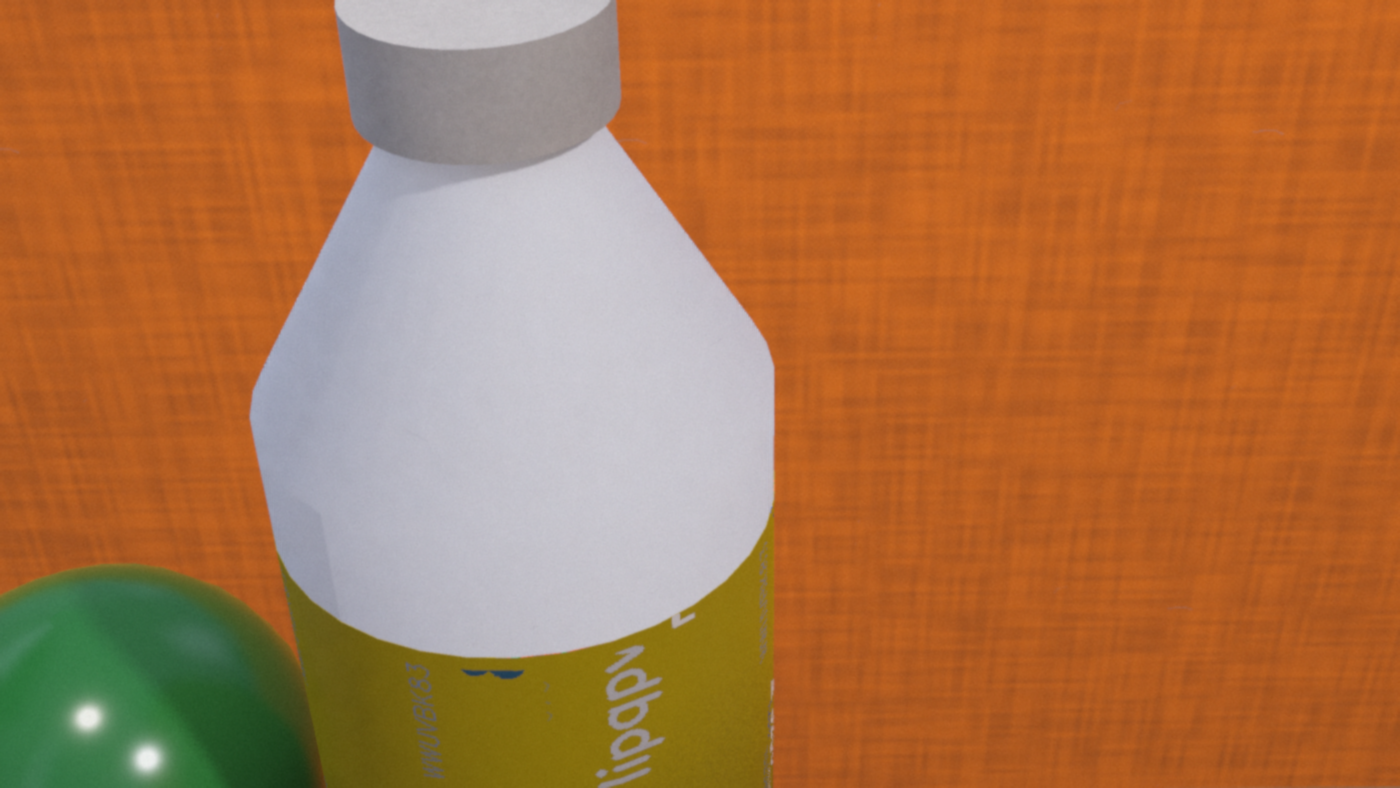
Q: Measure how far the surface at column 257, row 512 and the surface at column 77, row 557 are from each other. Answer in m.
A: 0.074 meters.
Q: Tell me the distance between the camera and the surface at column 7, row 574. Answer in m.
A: 0.655 meters.
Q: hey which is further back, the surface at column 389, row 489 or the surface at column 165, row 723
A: The surface at column 165, row 723.
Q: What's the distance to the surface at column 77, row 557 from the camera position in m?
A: 0.649 meters.
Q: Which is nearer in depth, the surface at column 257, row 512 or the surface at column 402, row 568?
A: The surface at column 402, row 568.
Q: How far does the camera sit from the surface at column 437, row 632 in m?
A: 0.198 meters.
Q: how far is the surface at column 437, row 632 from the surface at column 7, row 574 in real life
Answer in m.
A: 0.513 meters.
